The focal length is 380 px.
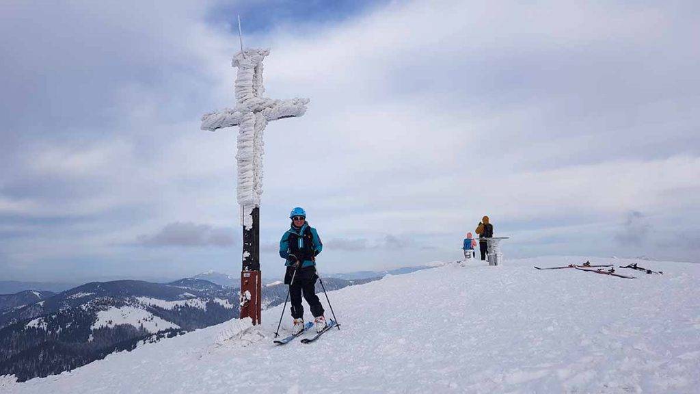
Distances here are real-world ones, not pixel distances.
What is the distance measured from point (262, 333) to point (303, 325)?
117 centimetres

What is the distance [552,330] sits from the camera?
6.48 m

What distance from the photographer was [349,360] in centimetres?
673

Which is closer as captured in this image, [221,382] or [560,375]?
[560,375]

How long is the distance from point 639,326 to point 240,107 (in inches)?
422

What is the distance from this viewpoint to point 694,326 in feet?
18.5

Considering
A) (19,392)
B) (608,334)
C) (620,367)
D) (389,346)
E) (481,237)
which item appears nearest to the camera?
(620,367)

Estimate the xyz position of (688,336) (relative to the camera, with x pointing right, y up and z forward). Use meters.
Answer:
(4.68, -1.93, 5.22)

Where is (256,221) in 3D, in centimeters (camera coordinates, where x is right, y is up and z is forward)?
(-263, -68, 1066)

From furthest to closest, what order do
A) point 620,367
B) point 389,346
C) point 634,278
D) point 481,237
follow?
point 481,237, point 634,278, point 389,346, point 620,367

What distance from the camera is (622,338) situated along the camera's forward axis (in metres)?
5.52

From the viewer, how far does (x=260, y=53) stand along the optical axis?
39.0ft

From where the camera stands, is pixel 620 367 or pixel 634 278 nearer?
pixel 620 367

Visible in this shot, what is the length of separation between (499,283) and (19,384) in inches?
564

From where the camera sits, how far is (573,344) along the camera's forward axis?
220 inches

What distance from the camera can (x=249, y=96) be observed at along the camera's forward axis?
38.0ft

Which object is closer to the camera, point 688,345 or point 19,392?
point 688,345

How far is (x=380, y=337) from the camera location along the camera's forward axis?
25.3 feet

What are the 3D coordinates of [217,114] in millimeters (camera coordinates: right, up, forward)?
(-4144, 2567, 11789)

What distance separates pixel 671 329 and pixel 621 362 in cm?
185

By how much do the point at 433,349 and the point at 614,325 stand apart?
117 inches

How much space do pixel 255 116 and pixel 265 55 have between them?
2.15 m

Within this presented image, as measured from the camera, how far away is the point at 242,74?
11.8 metres
